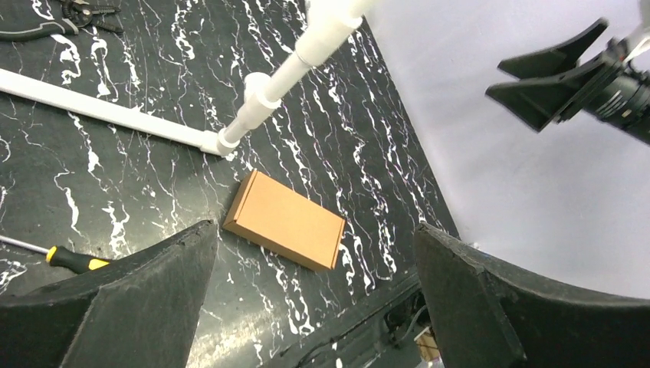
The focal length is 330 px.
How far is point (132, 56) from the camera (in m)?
0.51
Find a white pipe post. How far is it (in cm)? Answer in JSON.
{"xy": [335, 17], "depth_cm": 29.2}
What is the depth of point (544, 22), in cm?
64.6
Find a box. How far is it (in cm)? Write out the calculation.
Position in the image: (274, 216)
Endpoints: (235, 196), (338, 248)
Size in pixels = sqrt((338 - 235)^2 + (248 - 196)^2) = 115 px
Real size ≈ 18.8 cm
Distance = focal length * real size / size in pixels = 330 * 18.8 / 115 = 53.9 cm
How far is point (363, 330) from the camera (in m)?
0.60
